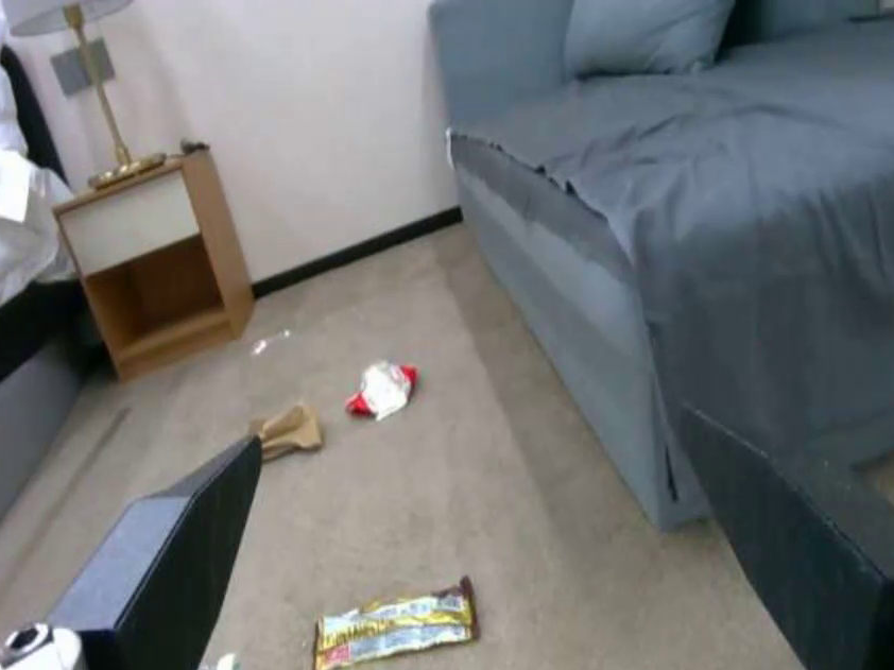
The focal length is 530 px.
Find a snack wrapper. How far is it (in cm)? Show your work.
Pixel: (397, 626)
Endpoints: (314, 643), (475, 607)
Size in the image = √((475 - 314)² + (643 - 607)²) = 165 px
Actual size ≈ 20.3 cm
Depth = focal length × actual size / size in the image = 530 × 20.3 / 165 = 65.2 cm
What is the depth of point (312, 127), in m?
1.832
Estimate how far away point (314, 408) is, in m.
1.170
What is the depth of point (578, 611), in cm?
59.4
